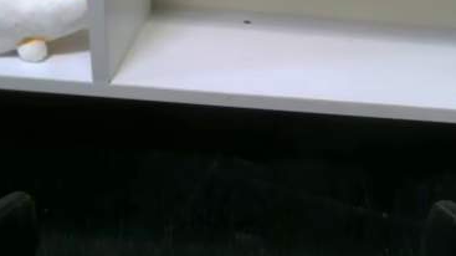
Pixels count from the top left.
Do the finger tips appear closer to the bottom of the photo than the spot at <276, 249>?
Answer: no
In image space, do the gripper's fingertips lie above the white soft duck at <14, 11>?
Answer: no
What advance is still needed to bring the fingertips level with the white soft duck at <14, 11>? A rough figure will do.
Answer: about 24 cm
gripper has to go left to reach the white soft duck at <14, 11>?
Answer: yes
